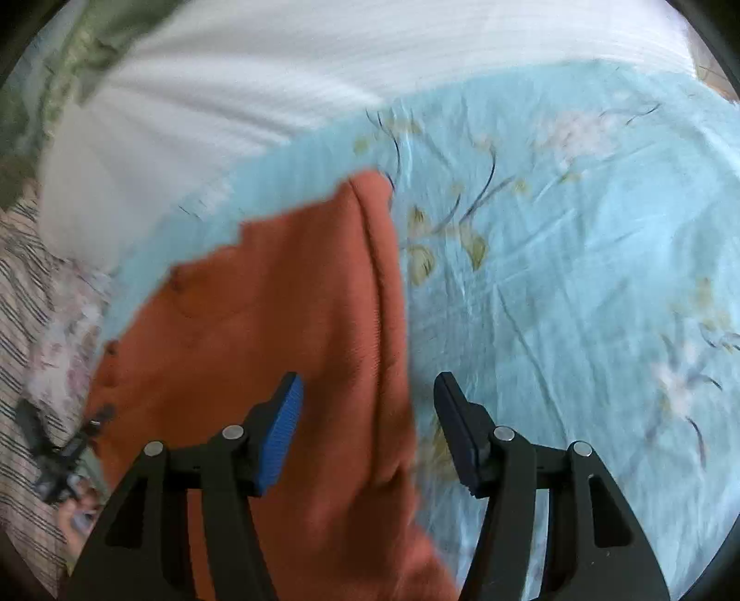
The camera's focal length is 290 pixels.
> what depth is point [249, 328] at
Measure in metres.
Roughly 0.197 metres
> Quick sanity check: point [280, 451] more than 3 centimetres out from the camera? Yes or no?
Yes
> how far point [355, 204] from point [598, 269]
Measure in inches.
Roughly 5.3 inches
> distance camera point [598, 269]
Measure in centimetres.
Roughly 9.4 centimetres
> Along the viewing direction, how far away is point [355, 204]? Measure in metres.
Roughly 0.162 metres
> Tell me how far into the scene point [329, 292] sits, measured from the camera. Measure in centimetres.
Roughly 15.4 centimetres
